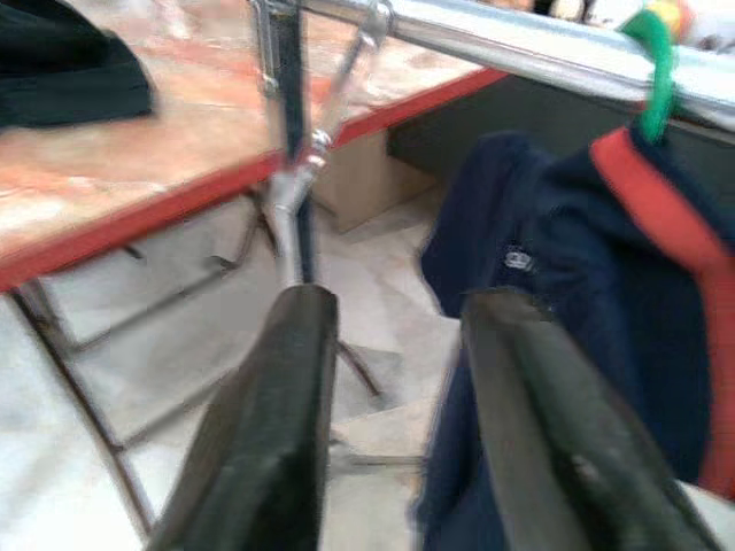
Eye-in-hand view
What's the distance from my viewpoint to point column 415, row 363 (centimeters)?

101.9

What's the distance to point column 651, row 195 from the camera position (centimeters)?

13.0

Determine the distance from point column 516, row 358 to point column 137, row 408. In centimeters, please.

98.2

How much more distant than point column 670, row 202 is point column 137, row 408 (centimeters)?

76.6

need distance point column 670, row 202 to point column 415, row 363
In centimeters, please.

91.7

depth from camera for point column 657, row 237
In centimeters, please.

13.2

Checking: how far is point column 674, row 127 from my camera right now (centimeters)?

12.6

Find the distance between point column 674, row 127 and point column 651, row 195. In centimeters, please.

1.9

